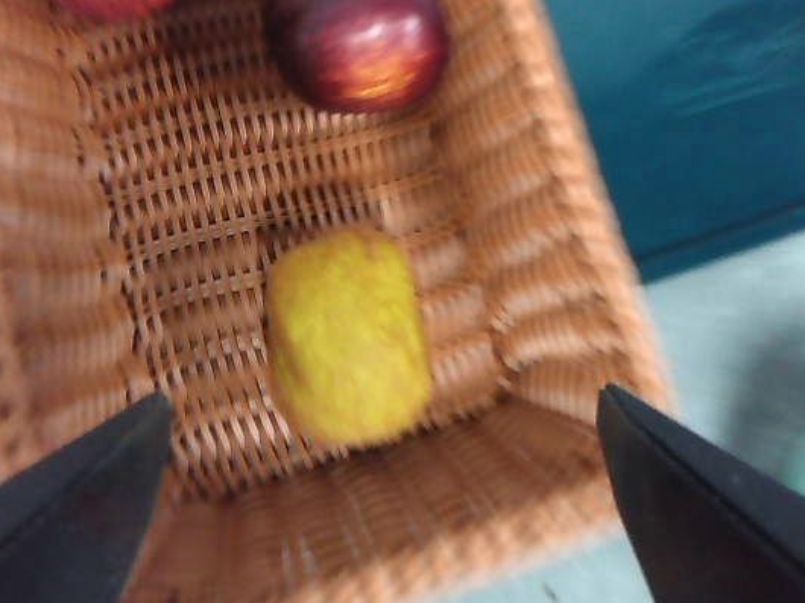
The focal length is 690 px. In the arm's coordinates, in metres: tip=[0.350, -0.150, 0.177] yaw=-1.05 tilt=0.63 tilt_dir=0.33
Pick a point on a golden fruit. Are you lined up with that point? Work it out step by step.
Golden fruit: pixel (345, 333)
Spot straight below the gripper: (351, 415)
Gap right in the image ~ -0.002 m
Gap up in the image ~ 0.024 m
Image right, in the arm's axes = (cos(yaw), sin(yaw)) = (cos(-1.05), sin(-1.05)) = (0.498, -0.867)
Image up, in the arm's axes = (-sin(yaw), cos(yaw)) = (0.867, 0.498)
Move = gap right * image right + gap up * image up = -0.002 * (0.498, -0.867) + 0.024 * (0.867, 0.498) = (0.020, 0.014) m
New position = tip + move = (0.350, -0.150) + (0.020, 0.014) = (0.370, -0.136) m
Length of the move = sqrt(0.020**2 + 0.014**2) = 0.024 m
Lined up (within 0.02 m)? 0.024 >= 0.02, so no
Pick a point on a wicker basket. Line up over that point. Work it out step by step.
Wicker basket: pixel (497, 257)
Spot straight below the gripper: (351, 415)
Gap right in the image ~ 0.058 m
Gap up in the image ~ 0.058 m
Image right, in the arm's axes = (cos(yaw), sin(yaw)) = (cos(-1.05), sin(-1.05)) = (0.498, -0.867)
Image up, in the arm's axes = (-sin(yaw), cos(yaw)) = (0.867, 0.498)
Move = gap right * image right + gap up * image up = 0.058 * (0.498, -0.867) + 0.058 * (0.867, 0.498) = (0.079, -0.021) m
New position = tip + move = (0.350, -0.150) + (0.079, -0.021) = (0.429, -0.171) m
Length of the move = sqrt(0.079**2 + (-0.021)**2) = 0.082 m
Already lined up (within 0.02 m)? 0.082 >= 0.02, so no
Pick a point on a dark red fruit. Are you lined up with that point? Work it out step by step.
Dark red fruit: pixel (357, 22)
Spot straight below the gripper: (351, 415)
Gap right in the image ~ 0.000 m
Gap up in the image ~ 0.125 m
Image right, in the arm's axes = (cos(yaw), sin(yaw)) = (cos(-1.05), sin(-1.05)) = (0.498, -0.867)
Image up, in the arm's axes = (-sin(yaw), cos(yaw)) = (0.867, 0.498)
Move = gap right * image right + gap up * image up = 0.000 * (0.498, -0.867) + 0.125 * (0.867, 0.498) = (0.108, 0.062) m
New position = tip + move = (0.350, -0.150) + (0.108, 0.062) = (0.458, -0.088) m
Length of the move = sqrt(0.108**2 + 0.062**2) = 0.125 m
Lined up (within 0.02 m)? 0.125 >= 0.02, so no
